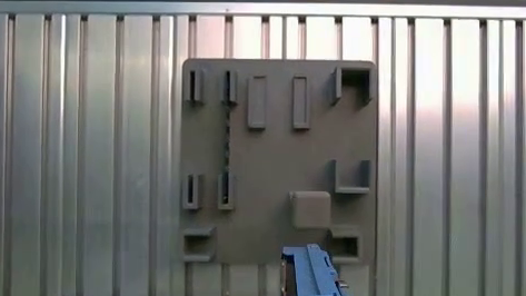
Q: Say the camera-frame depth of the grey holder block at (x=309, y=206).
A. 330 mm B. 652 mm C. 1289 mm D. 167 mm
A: A.
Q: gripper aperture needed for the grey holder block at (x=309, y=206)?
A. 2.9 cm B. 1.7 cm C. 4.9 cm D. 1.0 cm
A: A.
